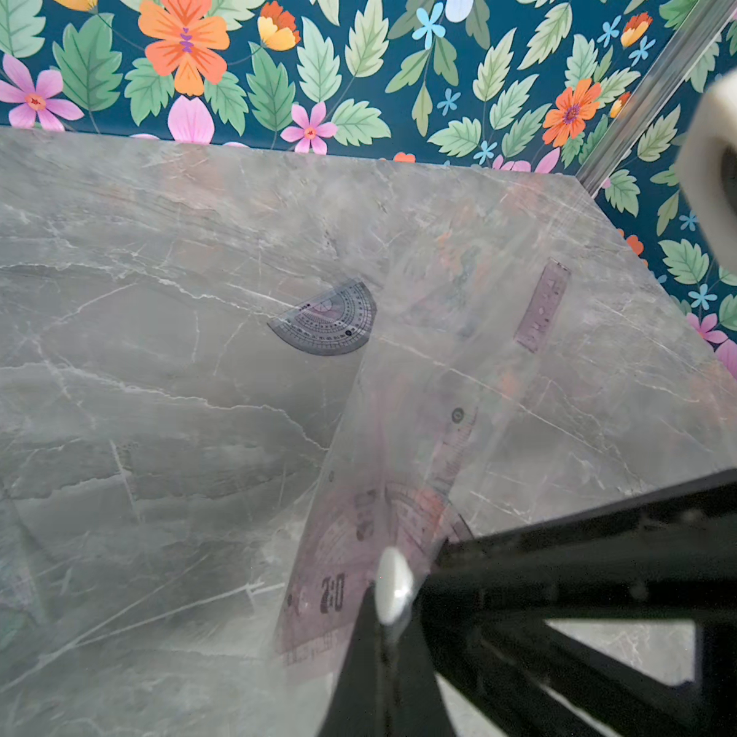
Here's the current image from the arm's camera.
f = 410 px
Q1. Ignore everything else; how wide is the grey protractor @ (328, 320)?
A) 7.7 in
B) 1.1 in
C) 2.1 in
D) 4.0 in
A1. C) 2.1 in

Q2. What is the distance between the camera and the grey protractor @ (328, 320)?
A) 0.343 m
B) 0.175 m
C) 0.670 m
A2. A) 0.343 m

